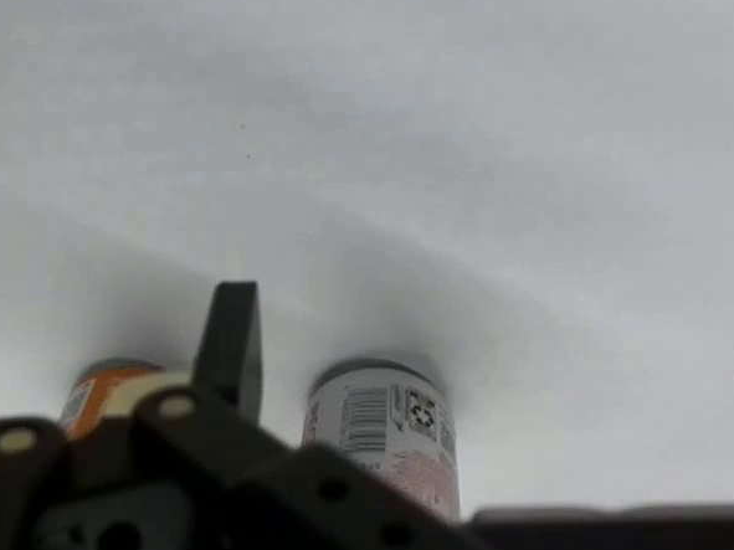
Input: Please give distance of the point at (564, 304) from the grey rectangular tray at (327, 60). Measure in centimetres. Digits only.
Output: 12.1
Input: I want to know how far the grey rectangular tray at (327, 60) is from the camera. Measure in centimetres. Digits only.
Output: 27.5
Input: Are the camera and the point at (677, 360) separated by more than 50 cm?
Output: no
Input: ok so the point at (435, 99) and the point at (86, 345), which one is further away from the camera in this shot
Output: point at (86, 345)
